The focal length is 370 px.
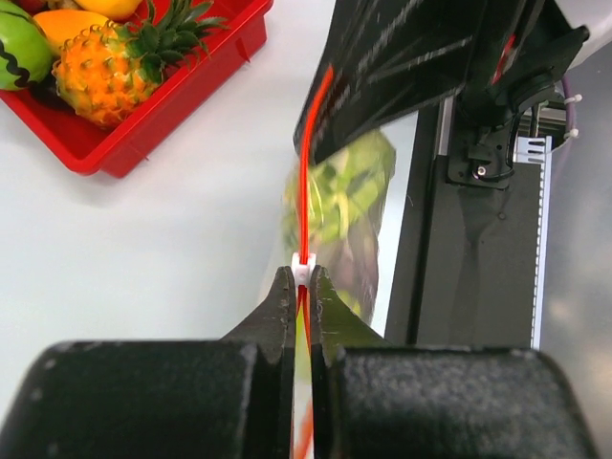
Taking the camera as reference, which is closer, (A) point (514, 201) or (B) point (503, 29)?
(B) point (503, 29)

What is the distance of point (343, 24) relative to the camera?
0.14 m

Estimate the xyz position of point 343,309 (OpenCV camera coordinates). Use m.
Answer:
(0.010, 0.022, 0.102)

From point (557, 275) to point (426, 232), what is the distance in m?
0.15

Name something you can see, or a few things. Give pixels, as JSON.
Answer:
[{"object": "zipper", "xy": [304, 210]}]

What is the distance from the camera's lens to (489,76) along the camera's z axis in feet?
0.52

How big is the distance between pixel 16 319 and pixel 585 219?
646 millimetres

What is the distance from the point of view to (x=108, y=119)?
0.41 meters

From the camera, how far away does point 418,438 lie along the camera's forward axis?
3.0cm

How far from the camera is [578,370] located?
37.9 cm

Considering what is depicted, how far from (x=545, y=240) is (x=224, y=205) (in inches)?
14.28

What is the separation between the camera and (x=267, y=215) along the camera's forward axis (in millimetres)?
434

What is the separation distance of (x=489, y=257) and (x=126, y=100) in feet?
1.38

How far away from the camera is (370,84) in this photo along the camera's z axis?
0.460 feet

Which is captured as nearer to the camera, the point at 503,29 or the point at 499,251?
the point at 503,29

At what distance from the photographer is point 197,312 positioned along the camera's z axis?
41.4cm

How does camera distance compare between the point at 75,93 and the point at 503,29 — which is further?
the point at 75,93

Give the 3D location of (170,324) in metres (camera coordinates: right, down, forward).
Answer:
(-0.148, 0.107, 0.412)
